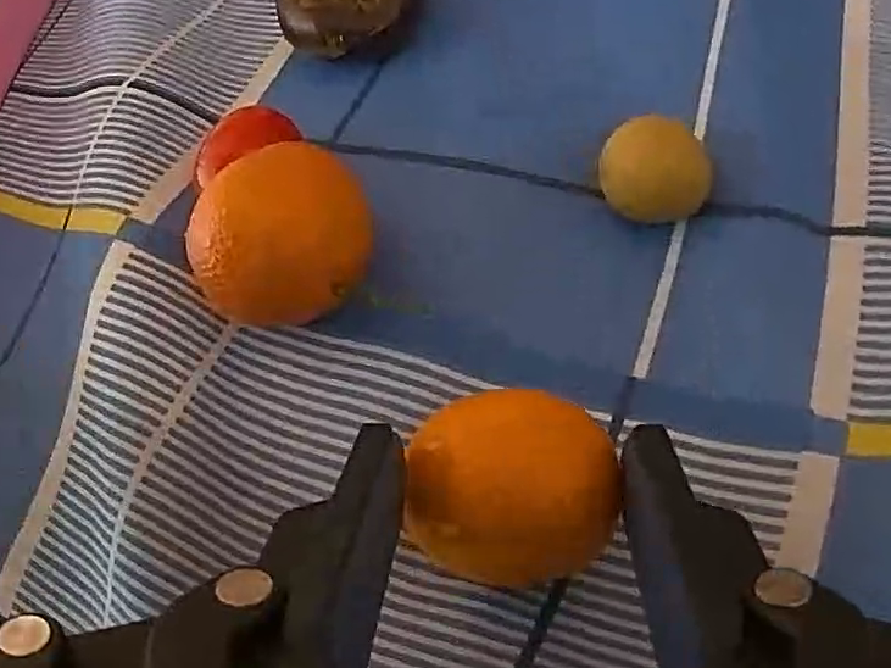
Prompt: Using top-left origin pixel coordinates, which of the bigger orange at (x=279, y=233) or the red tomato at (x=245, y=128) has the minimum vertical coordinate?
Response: The red tomato

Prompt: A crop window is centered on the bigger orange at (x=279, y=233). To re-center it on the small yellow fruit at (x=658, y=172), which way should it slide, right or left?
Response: Right

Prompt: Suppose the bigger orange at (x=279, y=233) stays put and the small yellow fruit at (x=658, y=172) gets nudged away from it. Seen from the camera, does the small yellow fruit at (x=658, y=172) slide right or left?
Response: Right

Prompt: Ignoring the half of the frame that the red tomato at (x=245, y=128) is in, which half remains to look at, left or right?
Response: Right

